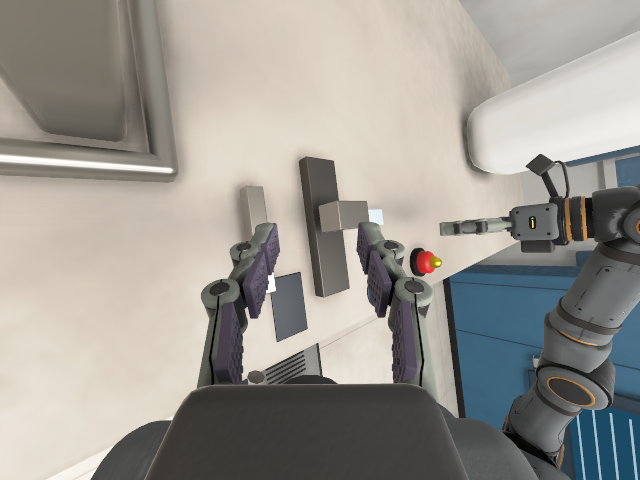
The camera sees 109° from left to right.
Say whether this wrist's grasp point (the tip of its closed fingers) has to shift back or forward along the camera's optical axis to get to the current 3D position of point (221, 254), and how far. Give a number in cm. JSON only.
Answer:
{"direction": "forward", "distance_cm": 14.3}

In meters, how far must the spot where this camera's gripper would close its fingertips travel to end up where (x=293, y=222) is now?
0.218

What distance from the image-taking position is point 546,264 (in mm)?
2564

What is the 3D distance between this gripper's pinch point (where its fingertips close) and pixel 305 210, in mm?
231

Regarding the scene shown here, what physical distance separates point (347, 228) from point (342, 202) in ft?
0.118

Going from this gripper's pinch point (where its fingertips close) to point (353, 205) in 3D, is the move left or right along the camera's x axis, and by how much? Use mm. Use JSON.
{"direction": "right", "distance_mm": 49}

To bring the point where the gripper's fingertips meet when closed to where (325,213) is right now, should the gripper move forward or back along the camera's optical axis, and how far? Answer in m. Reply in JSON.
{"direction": "forward", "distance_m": 0.185}

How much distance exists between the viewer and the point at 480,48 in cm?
106.8

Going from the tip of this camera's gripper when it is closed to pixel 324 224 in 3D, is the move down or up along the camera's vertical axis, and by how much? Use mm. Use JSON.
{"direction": "up", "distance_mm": 29}

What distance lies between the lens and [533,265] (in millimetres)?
2649

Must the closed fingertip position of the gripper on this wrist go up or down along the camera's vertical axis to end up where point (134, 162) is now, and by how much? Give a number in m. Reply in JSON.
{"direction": "up", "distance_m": 0.080}

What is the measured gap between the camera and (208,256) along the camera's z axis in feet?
0.896

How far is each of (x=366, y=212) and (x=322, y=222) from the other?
2.69 inches

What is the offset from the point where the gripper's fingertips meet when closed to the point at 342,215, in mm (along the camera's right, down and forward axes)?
(32, -40, 168)

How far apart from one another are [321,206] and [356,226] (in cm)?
5.8

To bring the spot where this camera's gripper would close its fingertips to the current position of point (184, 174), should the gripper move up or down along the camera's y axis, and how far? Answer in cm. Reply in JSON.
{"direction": "up", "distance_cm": 8.2}

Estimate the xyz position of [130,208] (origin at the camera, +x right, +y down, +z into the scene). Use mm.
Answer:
(-192, -32, 231)

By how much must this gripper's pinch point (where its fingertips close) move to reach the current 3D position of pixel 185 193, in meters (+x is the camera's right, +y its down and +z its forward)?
(-0.153, -0.060, 0.122)

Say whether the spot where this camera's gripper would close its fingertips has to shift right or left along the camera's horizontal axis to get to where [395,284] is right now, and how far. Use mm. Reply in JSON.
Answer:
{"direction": "right", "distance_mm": 33}

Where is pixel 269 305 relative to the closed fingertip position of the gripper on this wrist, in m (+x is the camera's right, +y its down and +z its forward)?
(-0.069, 0.085, 0.178)
